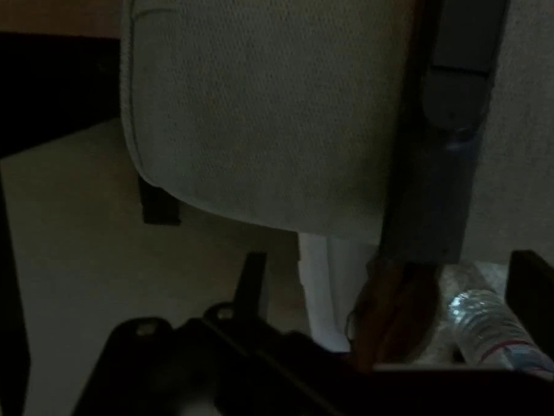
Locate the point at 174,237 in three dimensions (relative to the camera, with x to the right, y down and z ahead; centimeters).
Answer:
(-24.0, 7.0, 107.1)

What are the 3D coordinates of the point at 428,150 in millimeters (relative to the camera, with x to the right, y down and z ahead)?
(90, -34, 260)

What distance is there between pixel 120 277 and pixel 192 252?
19.6 centimetres

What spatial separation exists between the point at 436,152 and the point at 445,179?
1.8 centimetres

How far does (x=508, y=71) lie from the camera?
263 millimetres

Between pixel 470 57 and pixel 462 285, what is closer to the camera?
pixel 470 57

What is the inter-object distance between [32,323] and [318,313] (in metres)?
0.762

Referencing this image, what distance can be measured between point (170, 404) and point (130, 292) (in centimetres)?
109.5

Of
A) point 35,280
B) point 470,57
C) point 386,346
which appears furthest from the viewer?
point 35,280

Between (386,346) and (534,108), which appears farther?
(386,346)

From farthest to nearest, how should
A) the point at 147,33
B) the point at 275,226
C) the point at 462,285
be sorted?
1. the point at 462,285
2. the point at 275,226
3. the point at 147,33

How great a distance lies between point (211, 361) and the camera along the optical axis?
11.4cm

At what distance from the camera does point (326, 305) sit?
95.9cm

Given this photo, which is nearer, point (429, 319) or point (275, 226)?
point (275, 226)

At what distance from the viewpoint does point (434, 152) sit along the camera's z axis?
0.260 m

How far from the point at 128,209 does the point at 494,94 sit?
0.915 meters

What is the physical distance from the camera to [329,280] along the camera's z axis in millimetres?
933

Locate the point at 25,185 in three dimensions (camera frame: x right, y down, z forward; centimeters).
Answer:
(-56.1, -5.0, 104.1)

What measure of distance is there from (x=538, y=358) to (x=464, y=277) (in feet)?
0.376

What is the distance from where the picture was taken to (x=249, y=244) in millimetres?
1069

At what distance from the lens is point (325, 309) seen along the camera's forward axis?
96.4cm

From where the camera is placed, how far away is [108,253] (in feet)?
3.607

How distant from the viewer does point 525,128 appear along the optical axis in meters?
0.270
